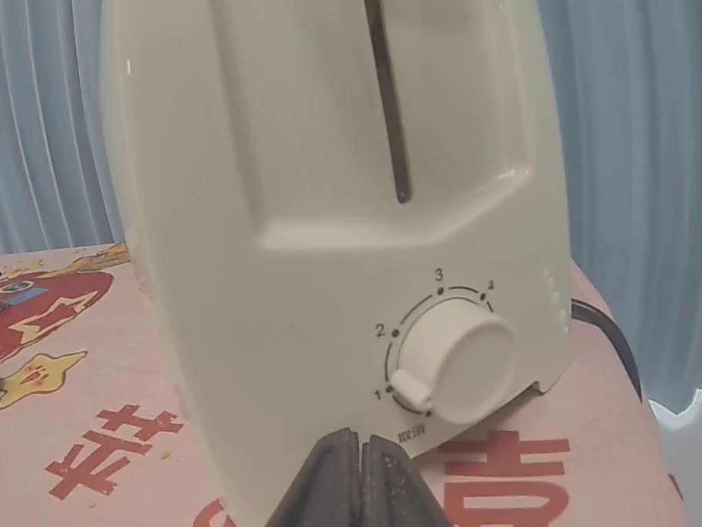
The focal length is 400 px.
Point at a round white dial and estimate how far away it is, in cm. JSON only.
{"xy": [454, 366], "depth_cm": 8.4}
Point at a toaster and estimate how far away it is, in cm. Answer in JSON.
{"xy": [330, 122], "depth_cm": 8.1}
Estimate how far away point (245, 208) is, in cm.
7.5
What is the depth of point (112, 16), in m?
0.063
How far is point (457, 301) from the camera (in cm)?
9.4
